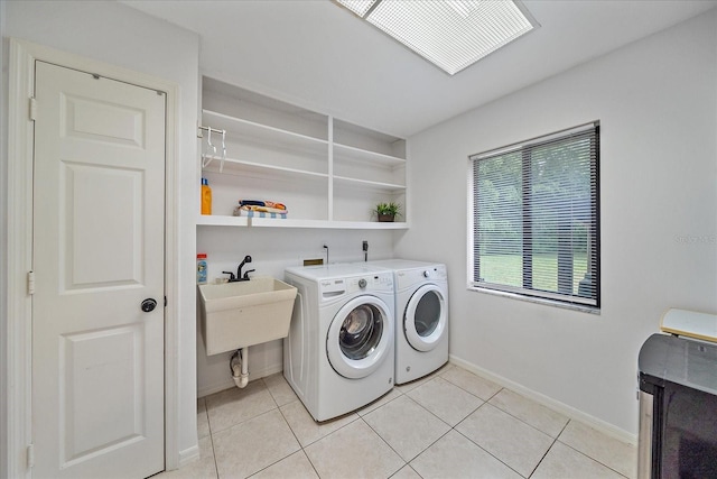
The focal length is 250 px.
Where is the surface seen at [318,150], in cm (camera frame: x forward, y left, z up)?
(252, 40, 89)

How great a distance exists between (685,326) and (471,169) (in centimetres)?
168

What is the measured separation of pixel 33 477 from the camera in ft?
3.61

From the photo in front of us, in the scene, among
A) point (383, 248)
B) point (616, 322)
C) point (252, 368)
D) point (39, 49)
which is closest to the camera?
point (39, 49)

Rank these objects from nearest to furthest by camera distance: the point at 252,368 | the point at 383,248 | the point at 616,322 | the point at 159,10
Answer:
1. the point at 159,10
2. the point at 616,322
3. the point at 252,368
4. the point at 383,248

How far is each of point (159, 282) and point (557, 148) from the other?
2753mm

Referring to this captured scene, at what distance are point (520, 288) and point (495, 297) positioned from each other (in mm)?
203

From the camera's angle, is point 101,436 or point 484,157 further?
point 484,157

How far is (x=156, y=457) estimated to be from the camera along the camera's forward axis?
1335mm

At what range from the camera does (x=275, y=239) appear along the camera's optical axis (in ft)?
7.59

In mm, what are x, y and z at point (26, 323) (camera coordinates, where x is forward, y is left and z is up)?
(1068, 1417, -358)

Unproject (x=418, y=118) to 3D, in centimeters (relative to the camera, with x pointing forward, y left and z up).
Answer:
(248, -59, 120)

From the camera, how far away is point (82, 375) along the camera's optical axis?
1.18 m

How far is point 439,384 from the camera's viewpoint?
216 cm

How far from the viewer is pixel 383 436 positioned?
1597mm

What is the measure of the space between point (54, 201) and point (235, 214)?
1029mm

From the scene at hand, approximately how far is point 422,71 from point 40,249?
2305mm

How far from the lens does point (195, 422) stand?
4.68 feet

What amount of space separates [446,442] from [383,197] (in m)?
2.37

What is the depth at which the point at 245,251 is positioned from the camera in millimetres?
2170

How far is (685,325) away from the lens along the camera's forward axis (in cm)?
112

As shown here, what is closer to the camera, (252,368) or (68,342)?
(68,342)
